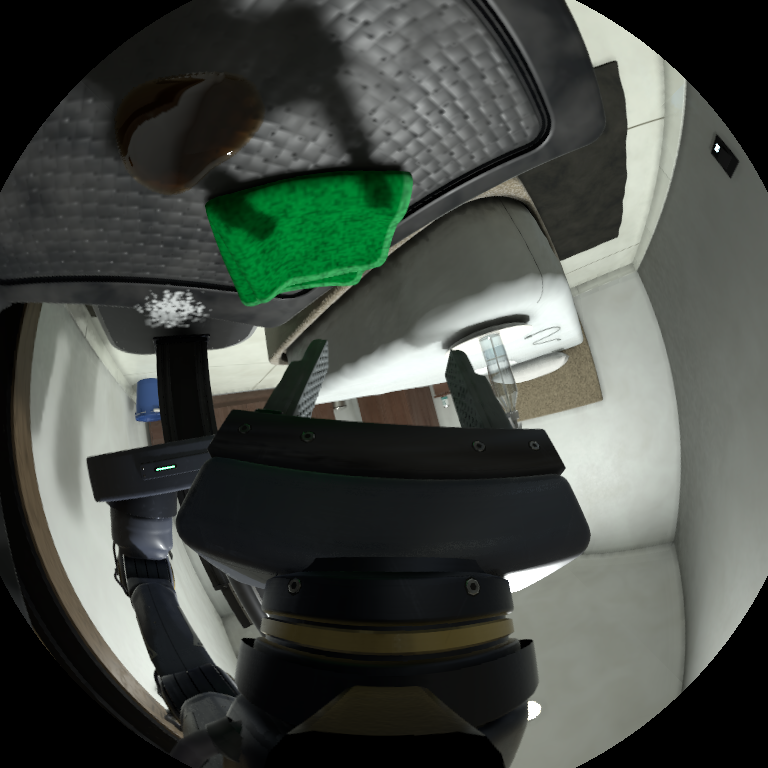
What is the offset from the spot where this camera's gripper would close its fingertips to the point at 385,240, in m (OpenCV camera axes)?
(-0.001, -0.109, 0.040)

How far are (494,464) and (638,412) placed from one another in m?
2.49

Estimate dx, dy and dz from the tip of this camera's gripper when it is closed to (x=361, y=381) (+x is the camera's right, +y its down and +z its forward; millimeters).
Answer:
(-65, 10, 551)

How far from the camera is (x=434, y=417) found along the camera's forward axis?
288.4cm

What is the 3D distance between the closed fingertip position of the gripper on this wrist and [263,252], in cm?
12.7

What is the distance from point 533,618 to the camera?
1229 mm

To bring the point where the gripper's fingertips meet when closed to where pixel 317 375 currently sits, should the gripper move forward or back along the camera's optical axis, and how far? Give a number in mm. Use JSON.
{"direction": "back", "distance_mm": 29}

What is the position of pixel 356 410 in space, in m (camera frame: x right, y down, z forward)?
(-0.427, 0.412, 3.989)

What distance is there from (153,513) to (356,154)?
0.55 meters

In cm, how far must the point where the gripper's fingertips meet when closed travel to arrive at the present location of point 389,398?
266.2

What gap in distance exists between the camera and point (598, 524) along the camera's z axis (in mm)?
1614

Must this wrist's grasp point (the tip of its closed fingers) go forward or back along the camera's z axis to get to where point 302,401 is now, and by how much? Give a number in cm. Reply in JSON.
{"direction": "back", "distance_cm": 5.3}

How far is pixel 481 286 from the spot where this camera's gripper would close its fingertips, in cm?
29.5

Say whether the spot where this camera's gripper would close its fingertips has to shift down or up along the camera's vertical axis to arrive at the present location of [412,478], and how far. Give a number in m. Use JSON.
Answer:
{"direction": "down", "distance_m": 0.041}

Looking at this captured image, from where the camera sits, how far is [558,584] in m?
1.48

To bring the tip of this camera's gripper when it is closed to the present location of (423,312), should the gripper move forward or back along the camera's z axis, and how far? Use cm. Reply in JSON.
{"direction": "forward", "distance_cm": 29.4}

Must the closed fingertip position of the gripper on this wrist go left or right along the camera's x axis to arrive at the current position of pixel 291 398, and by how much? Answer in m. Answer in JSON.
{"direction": "left", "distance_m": 0.042}

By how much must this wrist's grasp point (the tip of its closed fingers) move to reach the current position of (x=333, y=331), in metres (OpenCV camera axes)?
(-0.138, -0.124, 0.510)

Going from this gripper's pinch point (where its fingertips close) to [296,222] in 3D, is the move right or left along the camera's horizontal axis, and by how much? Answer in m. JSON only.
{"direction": "left", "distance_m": 0.065}
